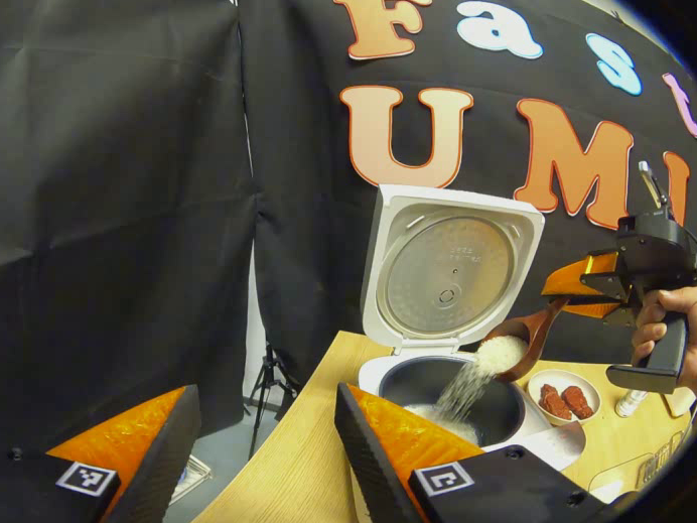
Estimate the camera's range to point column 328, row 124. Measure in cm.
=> 83.4 cm.
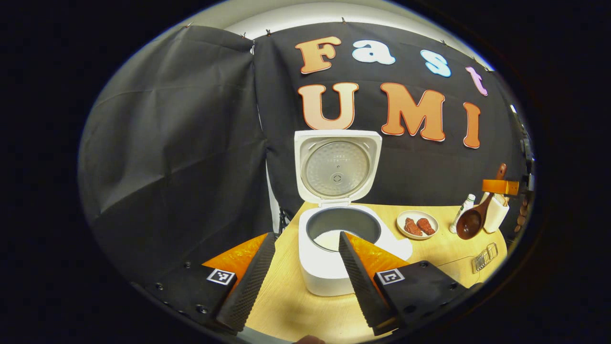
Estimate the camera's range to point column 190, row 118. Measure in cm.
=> 45.5 cm.
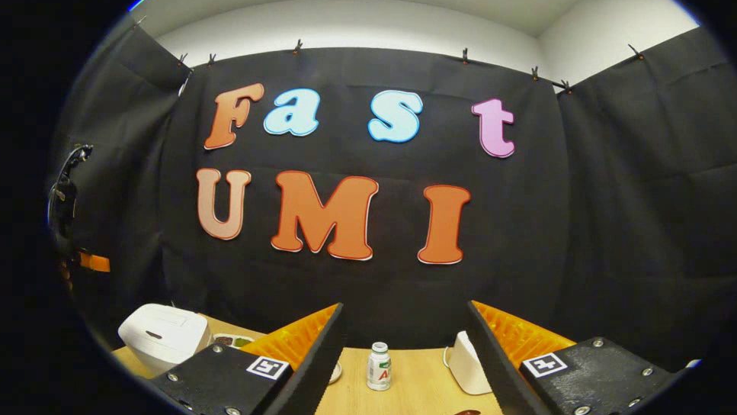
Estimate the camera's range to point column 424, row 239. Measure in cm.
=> 80.0 cm.
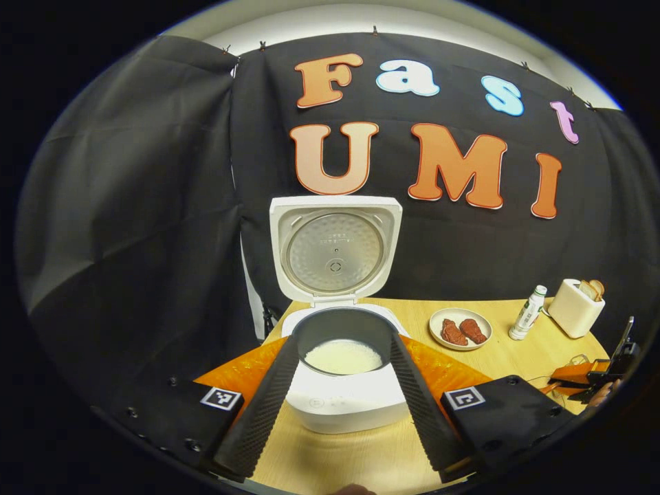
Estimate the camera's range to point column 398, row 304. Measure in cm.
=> 71.3 cm.
